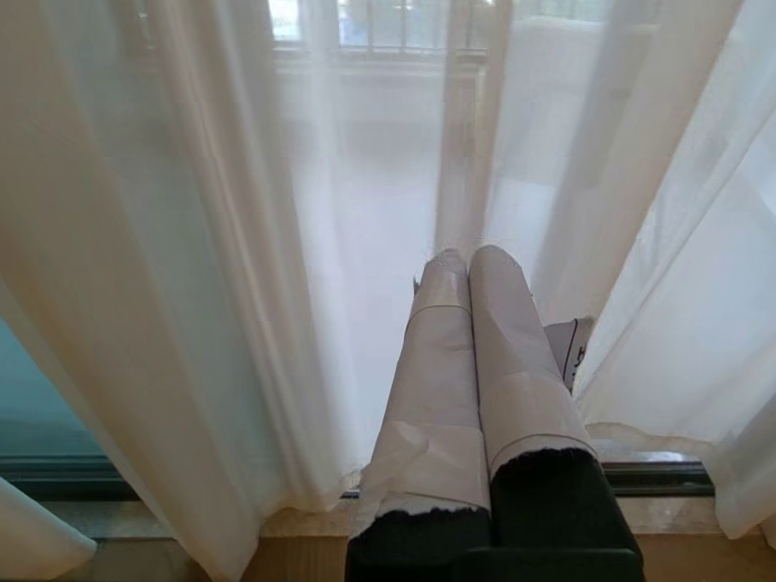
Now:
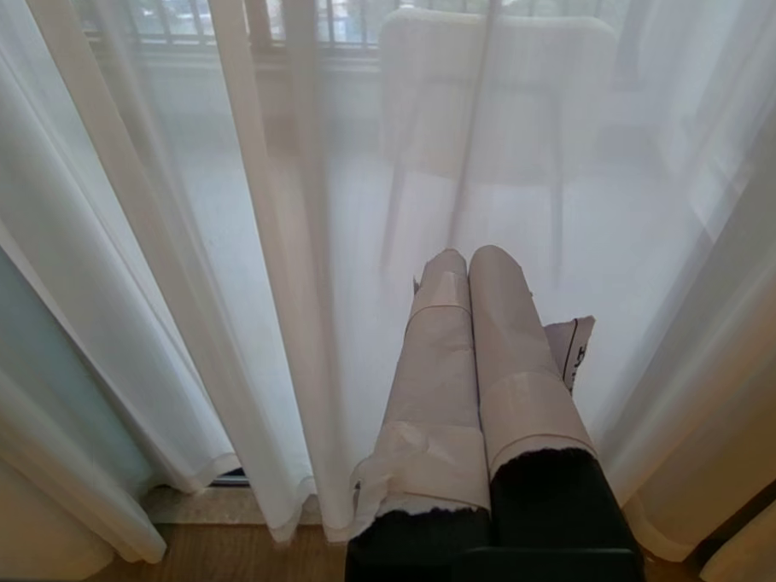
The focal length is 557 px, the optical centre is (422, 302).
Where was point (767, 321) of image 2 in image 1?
out of view
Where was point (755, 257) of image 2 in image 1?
out of view
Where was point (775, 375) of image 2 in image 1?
out of view
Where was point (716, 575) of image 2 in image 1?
out of view
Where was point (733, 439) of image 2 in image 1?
out of view
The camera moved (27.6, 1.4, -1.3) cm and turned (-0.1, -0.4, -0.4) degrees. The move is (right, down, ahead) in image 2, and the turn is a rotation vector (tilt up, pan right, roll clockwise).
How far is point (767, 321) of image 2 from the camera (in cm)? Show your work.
Same point in image 1: out of view, so can't triangulate
Depth by eye ≈ 60.5 cm
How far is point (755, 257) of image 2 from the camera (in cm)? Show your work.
Same point in image 1: out of view, so can't triangulate
Depth by eye ≈ 61.3 cm
